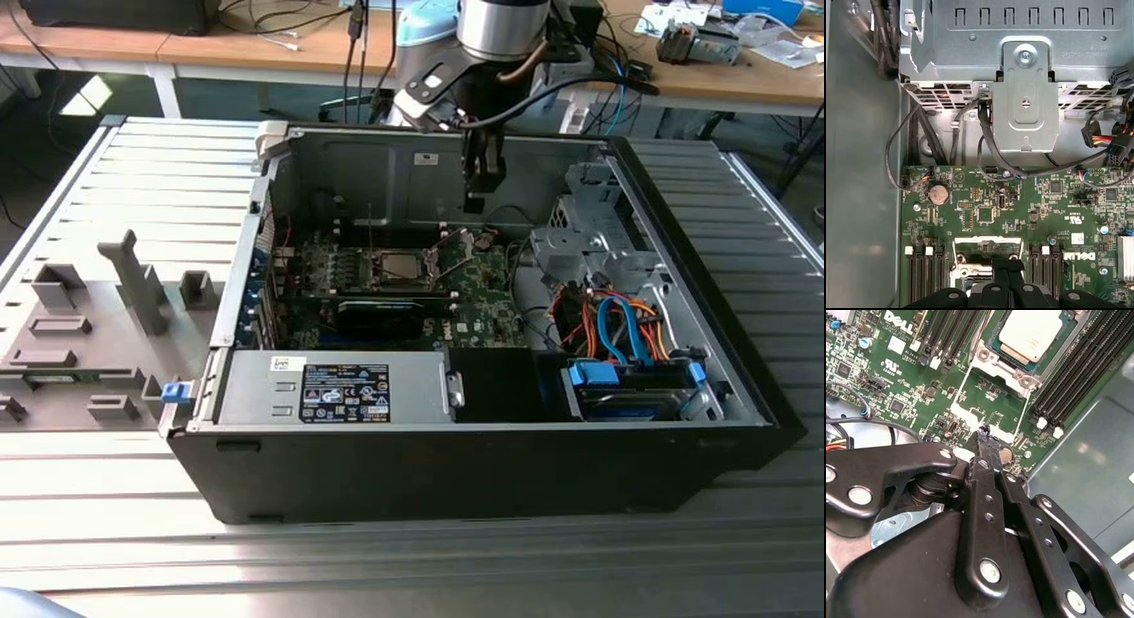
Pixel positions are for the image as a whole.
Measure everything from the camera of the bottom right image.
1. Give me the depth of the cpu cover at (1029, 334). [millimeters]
215 mm
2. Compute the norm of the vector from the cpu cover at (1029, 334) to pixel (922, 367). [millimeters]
100 mm
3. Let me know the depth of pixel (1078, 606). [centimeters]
6.7 cm
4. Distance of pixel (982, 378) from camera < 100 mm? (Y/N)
N
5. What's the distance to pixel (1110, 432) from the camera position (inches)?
8.5 in
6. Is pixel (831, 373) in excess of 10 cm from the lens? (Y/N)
Y
